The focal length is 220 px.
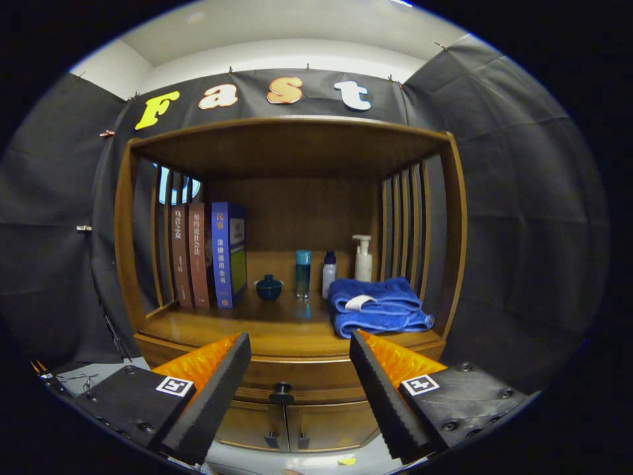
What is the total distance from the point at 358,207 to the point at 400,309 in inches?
14.66

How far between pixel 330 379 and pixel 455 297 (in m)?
0.237

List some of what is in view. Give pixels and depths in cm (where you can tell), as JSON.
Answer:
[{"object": "folded towel", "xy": [378, 307], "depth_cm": 33.7}, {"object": "small bowl", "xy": [269, 287], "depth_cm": 50.9}, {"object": "cabinet", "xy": [286, 369], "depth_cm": 25.4}, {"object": "pump bottle", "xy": [362, 258], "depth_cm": 53.5}, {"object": "dark knob", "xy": [282, 394]}]

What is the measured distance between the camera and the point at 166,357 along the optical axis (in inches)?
8.96

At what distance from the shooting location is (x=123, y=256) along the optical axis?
0.227 meters

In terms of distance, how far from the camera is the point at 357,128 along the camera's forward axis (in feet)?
0.893

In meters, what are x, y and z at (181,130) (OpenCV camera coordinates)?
(-0.199, -0.191, 0.242)

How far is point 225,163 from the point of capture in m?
0.426

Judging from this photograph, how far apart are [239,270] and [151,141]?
0.397 meters

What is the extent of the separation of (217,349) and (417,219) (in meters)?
0.460

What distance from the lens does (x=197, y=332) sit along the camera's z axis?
30.0 centimetres

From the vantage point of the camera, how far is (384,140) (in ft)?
1.014

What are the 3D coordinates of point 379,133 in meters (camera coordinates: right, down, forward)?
(0.098, -0.181, 0.285)

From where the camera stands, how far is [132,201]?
24.9 centimetres

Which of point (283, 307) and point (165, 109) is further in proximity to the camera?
point (165, 109)

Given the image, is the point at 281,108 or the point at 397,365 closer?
the point at 397,365

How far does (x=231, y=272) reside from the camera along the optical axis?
44.4cm
